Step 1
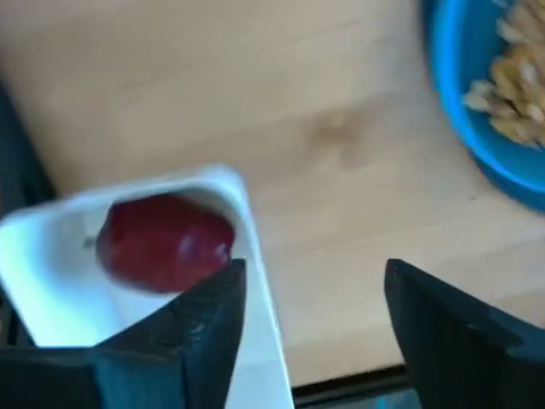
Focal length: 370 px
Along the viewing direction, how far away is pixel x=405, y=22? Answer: Somewhere near 23.4 cm.
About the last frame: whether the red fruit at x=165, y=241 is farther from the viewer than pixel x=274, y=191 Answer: No.
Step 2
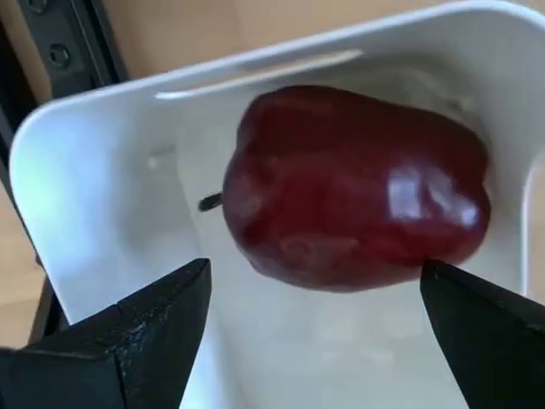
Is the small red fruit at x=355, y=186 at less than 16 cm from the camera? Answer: Yes.
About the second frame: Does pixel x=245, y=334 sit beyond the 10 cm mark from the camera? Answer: Yes.
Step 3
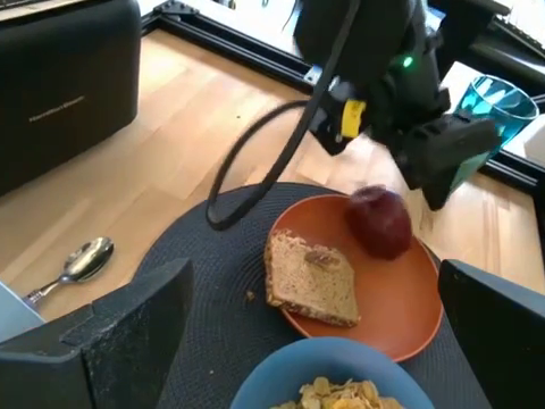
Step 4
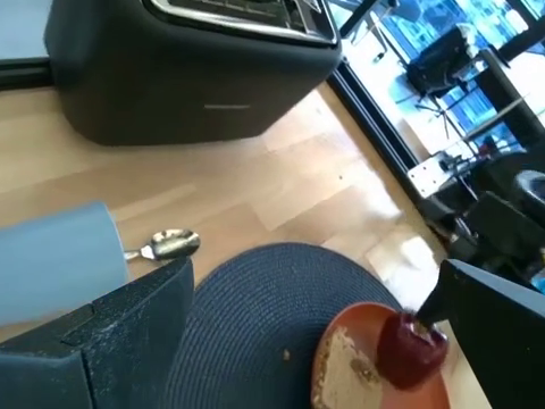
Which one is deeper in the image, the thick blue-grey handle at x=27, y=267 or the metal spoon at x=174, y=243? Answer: The metal spoon is further away.
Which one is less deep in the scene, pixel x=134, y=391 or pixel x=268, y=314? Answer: Looks like pixel x=134, y=391.
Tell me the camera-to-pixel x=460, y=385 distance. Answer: It's about 49.6 cm away.
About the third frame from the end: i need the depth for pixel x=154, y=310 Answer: Depth: 7.2 cm.
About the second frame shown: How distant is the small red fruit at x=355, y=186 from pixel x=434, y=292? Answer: About 3.6 cm apart.
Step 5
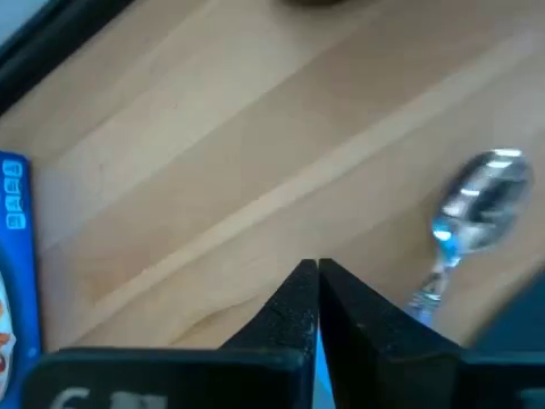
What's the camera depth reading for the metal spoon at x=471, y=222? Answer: Around 16.4 cm.
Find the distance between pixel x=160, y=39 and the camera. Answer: 22.1 cm, roughly.
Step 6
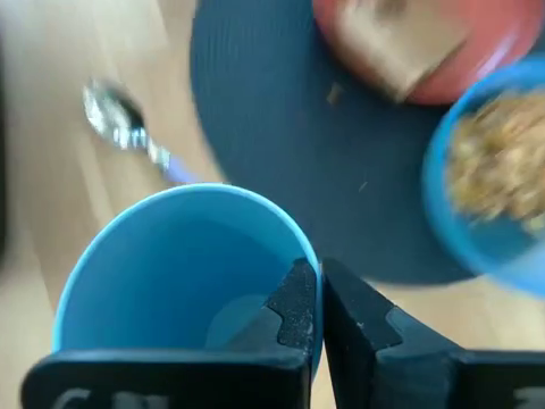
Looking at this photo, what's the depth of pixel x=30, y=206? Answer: Approximately 26.4 cm.
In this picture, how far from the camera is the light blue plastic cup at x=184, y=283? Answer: It's 14.7 cm away.
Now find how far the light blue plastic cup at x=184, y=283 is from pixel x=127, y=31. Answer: Estimated: 22.6 cm.
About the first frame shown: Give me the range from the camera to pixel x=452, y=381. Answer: Pixel x=452, y=381 sits about 7.0 cm away.
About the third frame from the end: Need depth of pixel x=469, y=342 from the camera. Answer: The camera is 9.0 cm from pixel x=469, y=342.
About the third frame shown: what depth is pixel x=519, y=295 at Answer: Looks like 7.7 cm.
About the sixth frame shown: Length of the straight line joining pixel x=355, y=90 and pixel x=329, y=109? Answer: The distance is about 2.8 cm.
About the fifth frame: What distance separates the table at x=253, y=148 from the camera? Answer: Roughly 20.5 cm from the viewpoint.
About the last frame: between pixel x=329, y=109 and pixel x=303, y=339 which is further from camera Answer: That's pixel x=329, y=109.
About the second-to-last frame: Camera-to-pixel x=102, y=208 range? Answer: Roughly 23.1 cm from the viewpoint.
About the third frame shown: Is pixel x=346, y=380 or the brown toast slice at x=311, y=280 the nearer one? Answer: Pixel x=346, y=380 is nearer.
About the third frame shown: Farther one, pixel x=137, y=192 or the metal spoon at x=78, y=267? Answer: Pixel x=137, y=192 sits farther back.
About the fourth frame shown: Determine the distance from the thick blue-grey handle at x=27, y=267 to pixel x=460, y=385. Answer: ~53.5 cm
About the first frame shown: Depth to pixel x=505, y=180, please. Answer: 26.0 cm from the camera.
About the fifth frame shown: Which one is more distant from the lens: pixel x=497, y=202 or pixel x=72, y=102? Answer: That's pixel x=72, y=102.
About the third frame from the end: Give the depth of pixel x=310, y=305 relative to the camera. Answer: I'd say 41.8 cm.
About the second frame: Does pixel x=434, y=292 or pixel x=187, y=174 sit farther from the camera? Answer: Pixel x=187, y=174 is deeper.
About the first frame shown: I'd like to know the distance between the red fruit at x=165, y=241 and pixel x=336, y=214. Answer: Somewhere around 12.9 cm.
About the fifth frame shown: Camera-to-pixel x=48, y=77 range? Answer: It's 24.4 cm away.
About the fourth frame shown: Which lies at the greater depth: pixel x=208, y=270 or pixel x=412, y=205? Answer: My answer is pixel x=412, y=205.
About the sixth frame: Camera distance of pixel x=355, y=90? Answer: Maybe 29.7 cm.
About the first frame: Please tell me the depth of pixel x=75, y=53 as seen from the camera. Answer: 23.9 cm.
